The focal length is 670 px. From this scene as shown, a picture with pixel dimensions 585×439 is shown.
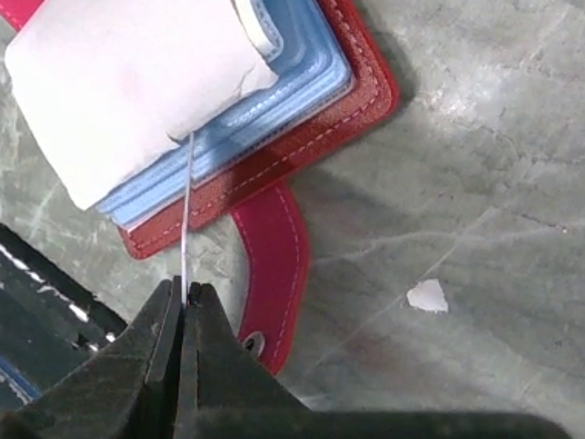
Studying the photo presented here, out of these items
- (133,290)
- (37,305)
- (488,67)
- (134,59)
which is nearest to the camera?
(488,67)

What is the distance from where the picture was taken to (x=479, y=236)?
0.15 m

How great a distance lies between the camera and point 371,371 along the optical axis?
18.0 cm

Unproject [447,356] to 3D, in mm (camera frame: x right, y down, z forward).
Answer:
(36, 33, 166)

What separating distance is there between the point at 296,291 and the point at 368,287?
0.062 feet

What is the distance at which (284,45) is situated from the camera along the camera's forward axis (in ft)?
0.47

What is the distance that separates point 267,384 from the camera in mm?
88

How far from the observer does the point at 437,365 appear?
169 millimetres

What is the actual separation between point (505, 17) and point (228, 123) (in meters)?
0.06

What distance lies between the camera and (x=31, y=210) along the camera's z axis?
9.61 inches

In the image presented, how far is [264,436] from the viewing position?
0.03m

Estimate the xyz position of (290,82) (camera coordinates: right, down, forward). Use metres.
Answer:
(-0.001, -0.030, 0.148)

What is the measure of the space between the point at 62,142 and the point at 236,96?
0.07 meters

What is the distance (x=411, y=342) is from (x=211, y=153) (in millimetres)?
68

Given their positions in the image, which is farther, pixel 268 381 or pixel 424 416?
pixel 268 381

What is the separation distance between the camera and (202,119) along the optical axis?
0.515 ft

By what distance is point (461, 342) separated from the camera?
0.16 meters

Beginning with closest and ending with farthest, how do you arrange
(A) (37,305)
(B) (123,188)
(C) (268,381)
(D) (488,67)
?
(C) (268,381) → (D) (488,67) → (B) (123,188) → (A) (37,305)

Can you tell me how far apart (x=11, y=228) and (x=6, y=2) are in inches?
3.72

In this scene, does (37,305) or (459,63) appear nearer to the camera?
(459,63)

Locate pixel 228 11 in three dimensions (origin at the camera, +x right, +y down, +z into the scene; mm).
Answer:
(-14, -44, 140)

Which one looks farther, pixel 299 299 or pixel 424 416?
pixel 299 299

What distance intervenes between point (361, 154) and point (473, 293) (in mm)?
41
